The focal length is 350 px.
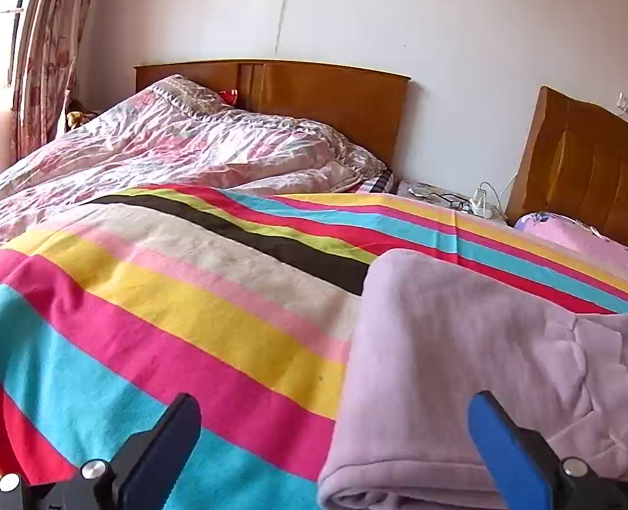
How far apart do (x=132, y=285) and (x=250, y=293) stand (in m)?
0.098

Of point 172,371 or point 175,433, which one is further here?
point 172,371

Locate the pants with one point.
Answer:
(478,358)

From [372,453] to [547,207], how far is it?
5.274ft

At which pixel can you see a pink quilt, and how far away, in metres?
(139, 155), 1.261 metres

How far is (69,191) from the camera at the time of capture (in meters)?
0.863

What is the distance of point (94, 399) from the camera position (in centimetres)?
17.0

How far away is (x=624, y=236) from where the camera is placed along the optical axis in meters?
1.195

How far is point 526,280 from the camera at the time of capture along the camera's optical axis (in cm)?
37.9

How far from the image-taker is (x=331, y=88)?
149.9 centimetres

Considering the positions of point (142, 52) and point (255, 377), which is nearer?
point (255, 377)

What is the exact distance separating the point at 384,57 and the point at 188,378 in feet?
5.343

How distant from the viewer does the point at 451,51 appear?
131.4cm

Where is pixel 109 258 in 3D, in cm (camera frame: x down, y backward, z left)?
(-0.3, -27.5, 18.3)

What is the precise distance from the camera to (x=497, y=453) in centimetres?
7.8

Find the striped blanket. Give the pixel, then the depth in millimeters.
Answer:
[139,326], 220 millimeters

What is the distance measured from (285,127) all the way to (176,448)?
1.439 meters

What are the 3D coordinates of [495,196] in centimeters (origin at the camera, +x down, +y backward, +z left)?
(-30.5, -151.4, -86.5)

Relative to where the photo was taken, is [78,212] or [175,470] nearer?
[175,470]

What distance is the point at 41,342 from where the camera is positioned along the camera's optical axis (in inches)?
7.72
